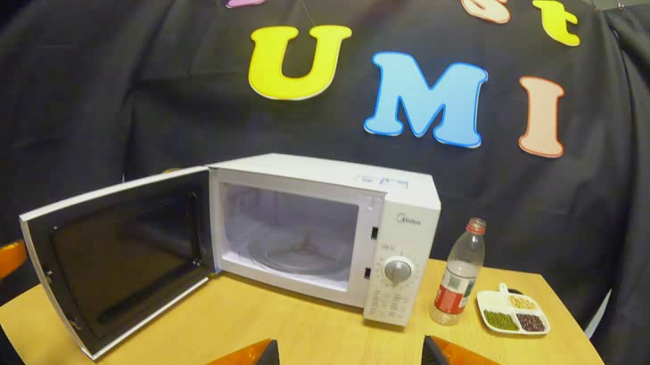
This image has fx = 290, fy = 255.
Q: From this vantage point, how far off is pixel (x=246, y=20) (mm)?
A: 883 mm
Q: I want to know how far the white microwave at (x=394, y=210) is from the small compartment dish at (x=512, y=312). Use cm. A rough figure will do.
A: 38 cm
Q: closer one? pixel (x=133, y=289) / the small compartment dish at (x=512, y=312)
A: Pixel (x=133, y=289)
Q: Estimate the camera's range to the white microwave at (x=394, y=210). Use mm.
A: 385 mm
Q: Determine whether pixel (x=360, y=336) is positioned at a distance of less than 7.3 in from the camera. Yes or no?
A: No
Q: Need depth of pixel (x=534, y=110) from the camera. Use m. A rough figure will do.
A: 0.70 m
